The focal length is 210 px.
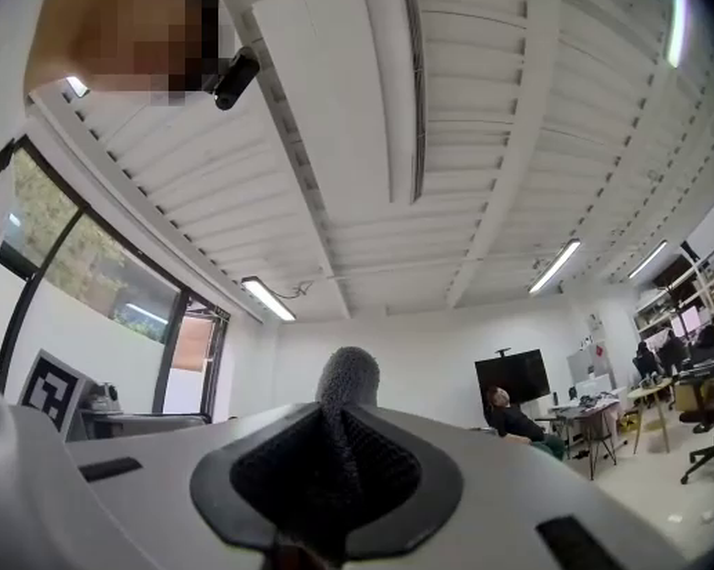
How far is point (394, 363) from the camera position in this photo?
10.640 feet

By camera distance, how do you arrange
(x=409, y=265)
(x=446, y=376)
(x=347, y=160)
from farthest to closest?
(x=446, y=376) → (x=409, y=265) → (x=347, y=160)

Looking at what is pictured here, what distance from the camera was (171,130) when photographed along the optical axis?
971 millimetres

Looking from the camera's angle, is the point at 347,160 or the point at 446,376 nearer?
the point at 347,160

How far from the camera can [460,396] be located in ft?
9.45

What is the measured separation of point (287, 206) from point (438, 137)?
138.3 cm

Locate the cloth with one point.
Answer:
(345, 377)

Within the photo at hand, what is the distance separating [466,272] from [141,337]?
4.13 m

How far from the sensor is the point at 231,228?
190.9 centimetres

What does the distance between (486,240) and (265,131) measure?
2.29 m

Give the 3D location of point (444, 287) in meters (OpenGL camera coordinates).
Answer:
(1.442, -0.040, -3.364)

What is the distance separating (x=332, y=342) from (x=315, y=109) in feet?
10.67

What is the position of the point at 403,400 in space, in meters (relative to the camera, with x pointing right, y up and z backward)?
(0.757, -1.774, -2.943)

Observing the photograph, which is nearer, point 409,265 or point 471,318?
point 409,265

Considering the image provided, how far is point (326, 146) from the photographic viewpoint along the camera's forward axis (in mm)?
1096

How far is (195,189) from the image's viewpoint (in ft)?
4.77

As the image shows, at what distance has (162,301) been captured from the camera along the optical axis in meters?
1.90

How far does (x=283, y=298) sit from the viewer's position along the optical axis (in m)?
3.17
